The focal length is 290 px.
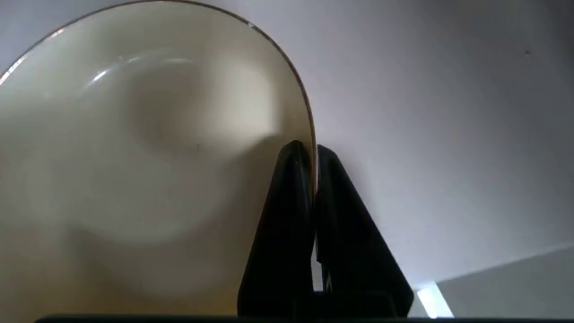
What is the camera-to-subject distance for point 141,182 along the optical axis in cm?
16.2

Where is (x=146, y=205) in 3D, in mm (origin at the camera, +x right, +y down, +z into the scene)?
(-76, 25, 159)

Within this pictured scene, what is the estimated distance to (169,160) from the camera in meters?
0.162

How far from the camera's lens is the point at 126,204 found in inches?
6.21

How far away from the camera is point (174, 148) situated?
16.1 cm

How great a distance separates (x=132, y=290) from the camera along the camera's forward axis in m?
0.145

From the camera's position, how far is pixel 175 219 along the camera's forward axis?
0.157 metres

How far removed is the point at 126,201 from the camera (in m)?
0.158

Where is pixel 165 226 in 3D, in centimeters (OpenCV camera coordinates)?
(-6.5, 3.5, 15.6)

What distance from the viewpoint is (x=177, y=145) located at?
161mm

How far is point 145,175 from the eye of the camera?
162 mm
